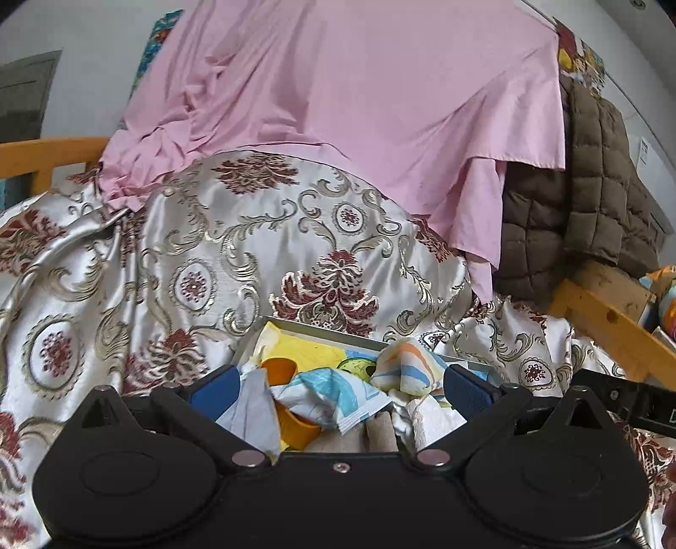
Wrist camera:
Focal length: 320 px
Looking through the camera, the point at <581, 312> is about 52.8 centimetres away.
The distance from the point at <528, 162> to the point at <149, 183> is 83.9 centimetres.
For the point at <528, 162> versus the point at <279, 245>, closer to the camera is the point at <279, 245>.
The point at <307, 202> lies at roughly 52.3 centimetres from the camera.
